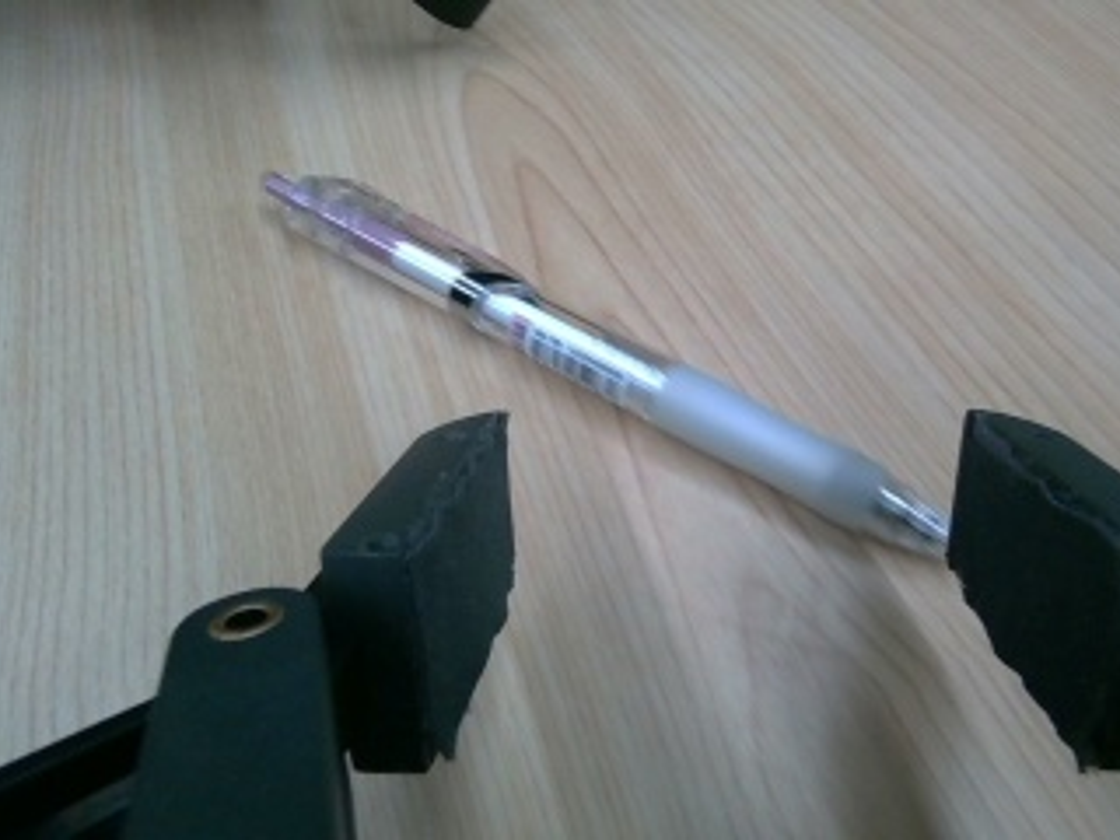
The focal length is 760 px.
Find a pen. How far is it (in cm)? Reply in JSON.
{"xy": [341, 215], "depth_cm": 14.7}
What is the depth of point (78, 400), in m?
0.129
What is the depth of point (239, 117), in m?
0.175
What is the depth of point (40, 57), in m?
0.184
